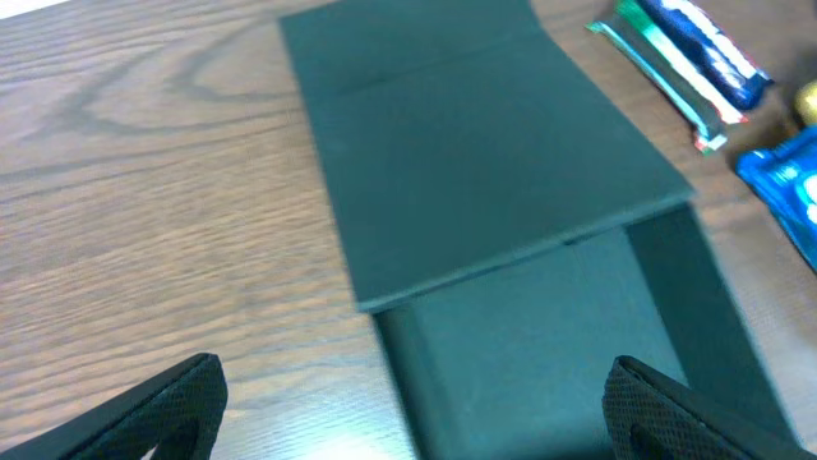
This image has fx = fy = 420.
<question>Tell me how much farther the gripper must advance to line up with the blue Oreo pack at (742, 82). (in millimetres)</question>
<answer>257</answer>
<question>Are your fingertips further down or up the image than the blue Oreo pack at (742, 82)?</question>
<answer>down</answer>
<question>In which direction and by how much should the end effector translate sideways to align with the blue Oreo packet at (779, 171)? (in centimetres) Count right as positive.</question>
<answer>26.0</answer>
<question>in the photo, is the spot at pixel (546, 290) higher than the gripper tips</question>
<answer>yes</answer>
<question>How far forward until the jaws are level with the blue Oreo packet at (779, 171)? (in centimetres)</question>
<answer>20.8</answer>
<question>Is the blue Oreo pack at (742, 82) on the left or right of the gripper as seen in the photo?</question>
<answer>right</answer>
